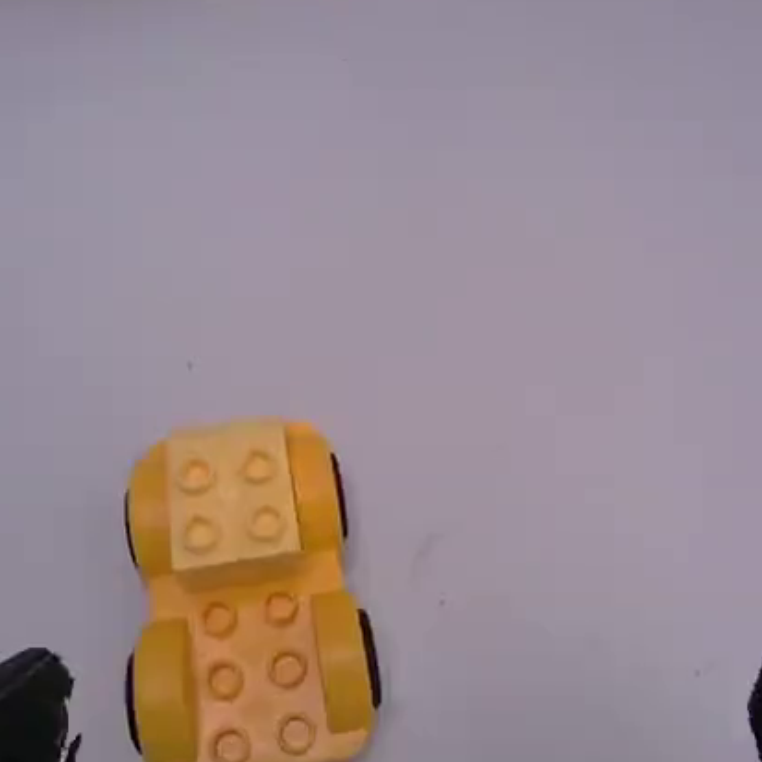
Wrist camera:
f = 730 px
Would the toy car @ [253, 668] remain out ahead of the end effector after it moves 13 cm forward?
no
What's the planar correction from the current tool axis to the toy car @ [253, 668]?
left by 4.1 cm, down by 6.4 cm
